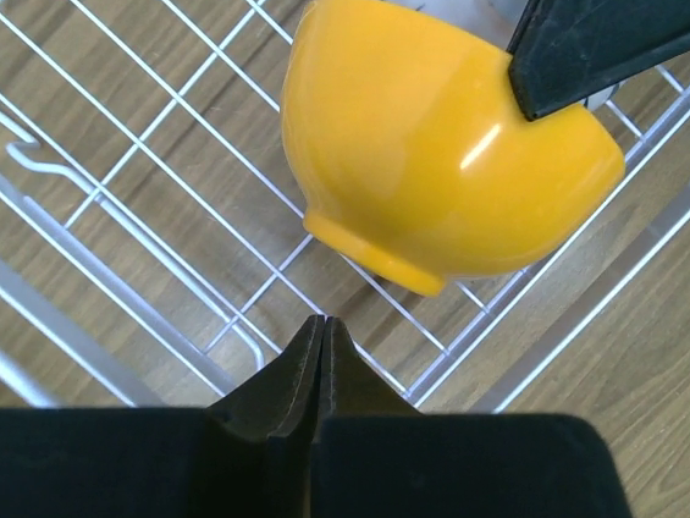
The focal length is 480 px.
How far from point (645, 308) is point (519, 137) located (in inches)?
8.55

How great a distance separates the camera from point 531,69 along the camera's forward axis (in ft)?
0.319

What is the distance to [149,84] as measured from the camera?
0.254 m

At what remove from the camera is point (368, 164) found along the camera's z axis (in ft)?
0.391

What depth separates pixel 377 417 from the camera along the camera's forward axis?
1.33 inches

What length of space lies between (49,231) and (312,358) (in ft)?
0.545

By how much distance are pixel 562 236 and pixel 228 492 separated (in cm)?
11.4

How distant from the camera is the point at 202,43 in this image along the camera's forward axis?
0.252 meters

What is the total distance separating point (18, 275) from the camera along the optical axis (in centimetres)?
26.0

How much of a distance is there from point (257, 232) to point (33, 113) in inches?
5.30

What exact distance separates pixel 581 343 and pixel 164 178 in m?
0.251

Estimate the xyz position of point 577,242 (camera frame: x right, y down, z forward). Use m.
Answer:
(0.130, -0.009, 0.266)

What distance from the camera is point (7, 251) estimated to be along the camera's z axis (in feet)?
0.855

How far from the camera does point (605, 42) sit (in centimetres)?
9.5

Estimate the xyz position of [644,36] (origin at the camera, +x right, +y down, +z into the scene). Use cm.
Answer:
(5.9, -4.4, 9.4)

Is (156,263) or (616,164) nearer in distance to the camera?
(616,164)

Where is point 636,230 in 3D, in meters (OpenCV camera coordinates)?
(0.164, -0.016, 0.266)

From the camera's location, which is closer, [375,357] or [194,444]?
[194,444]

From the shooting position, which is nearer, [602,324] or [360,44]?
[360,44]

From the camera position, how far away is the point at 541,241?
0.125m

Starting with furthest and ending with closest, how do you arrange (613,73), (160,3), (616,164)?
1. (160,3)
2. (616,164)
3. (613,73)

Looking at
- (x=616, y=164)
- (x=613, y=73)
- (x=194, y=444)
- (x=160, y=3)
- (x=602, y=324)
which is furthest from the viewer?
(x=602, y=324)

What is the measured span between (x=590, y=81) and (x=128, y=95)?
0.765 ft
